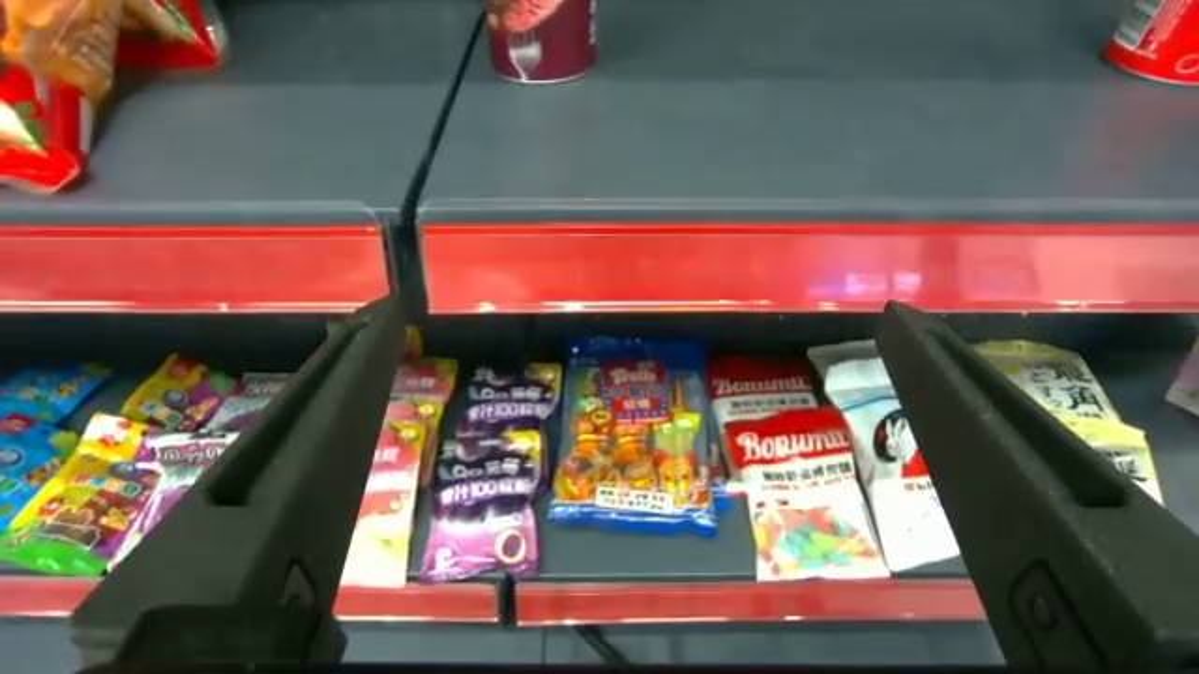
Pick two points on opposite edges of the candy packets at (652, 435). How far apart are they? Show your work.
Real size ≈ 15.2 cm
Endpoints: (562, 430), (708, 439)
Size in pixels = √((708 − 562)² + (439 − 430)²) = 146 px
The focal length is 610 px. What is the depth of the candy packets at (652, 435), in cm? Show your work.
Depth = focal length × real size / size in pixels = 610 × 15.2 / 146 = 63.5 cm
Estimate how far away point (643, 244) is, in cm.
27.0
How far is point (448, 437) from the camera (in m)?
0.66
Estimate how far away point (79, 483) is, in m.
0.64
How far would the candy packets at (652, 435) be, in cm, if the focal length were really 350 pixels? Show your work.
Depth = focal length × real size / size in pixels = 350 × 15.2 / 146 = 36.4 cm
